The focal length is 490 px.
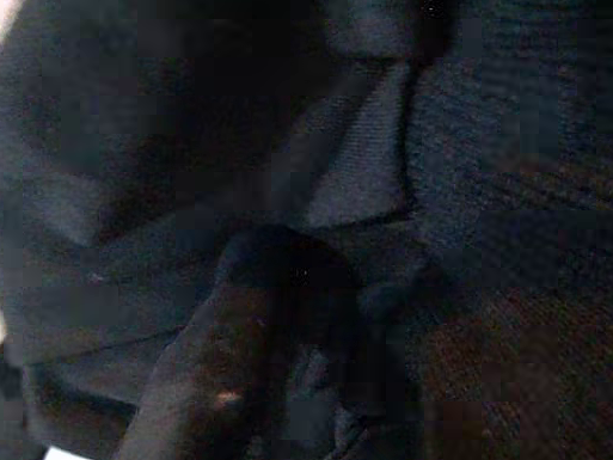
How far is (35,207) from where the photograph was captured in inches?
3.13

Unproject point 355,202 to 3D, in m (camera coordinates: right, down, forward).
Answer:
(0.008, -0.005, 0.082)

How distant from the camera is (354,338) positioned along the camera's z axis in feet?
0.306

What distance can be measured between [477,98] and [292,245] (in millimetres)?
41

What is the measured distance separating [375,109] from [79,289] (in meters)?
0.064

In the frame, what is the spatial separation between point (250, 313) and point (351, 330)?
0.029 metres

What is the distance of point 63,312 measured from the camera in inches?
3.78

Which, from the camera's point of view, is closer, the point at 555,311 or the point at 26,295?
the point at 555,311

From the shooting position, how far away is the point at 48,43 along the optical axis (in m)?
0.062

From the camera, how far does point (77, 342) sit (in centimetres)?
9.9

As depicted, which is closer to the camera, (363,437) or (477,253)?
(477,253)

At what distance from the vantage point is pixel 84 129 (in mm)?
67

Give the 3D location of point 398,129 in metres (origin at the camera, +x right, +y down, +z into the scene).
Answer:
(0.013, -0.015, 0.070)

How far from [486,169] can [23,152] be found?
6.3 centimetres

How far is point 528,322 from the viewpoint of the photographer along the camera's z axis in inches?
2.58

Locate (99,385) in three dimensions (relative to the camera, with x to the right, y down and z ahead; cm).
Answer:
(-4.2, 3.2, 10.3)

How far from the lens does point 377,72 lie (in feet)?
0.228

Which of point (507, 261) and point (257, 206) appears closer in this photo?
point (507, 261)

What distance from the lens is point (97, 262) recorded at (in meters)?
0.089

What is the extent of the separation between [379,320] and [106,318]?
53mm
